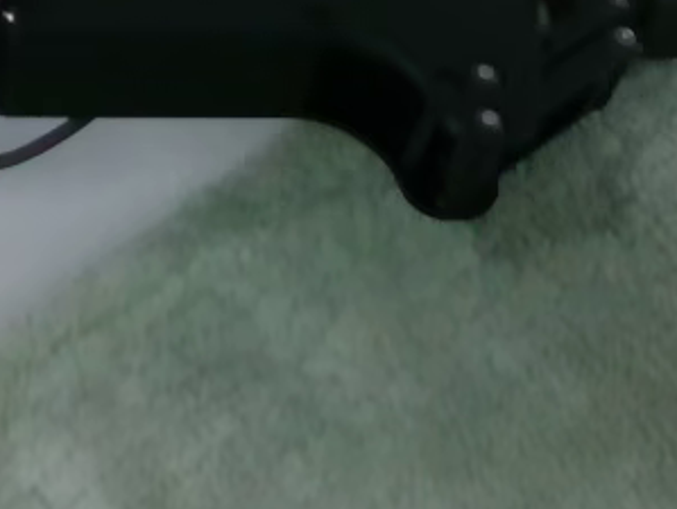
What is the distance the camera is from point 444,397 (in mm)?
256

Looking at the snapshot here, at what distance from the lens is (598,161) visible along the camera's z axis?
10.76 inches

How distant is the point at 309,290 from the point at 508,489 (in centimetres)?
5.7

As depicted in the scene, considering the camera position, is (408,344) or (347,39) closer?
(347,39)

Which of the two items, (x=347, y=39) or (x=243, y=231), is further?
(x=243, y=231)

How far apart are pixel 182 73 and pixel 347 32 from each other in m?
0.028

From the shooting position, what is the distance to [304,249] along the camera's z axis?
27.7 cm

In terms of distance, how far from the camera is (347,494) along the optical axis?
0.250 meters

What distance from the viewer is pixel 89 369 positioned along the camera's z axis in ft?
0.895

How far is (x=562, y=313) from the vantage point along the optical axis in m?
0.259

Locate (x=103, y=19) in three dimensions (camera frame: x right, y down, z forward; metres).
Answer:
(-0.037, -0.037, 0.216)

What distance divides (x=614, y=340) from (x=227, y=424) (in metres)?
0.074

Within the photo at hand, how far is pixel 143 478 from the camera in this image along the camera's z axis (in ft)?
0.851

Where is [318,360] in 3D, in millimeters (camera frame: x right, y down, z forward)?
(-4, 20, 264)

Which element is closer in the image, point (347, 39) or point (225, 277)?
point (347, 39)

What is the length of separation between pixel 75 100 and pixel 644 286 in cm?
11.0

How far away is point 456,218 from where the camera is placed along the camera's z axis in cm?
25.5

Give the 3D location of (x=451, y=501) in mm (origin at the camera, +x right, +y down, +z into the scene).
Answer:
(20, 44, 246)

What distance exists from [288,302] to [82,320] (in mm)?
42

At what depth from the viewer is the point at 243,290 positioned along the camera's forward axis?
275mm

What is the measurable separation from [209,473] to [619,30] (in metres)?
0.113
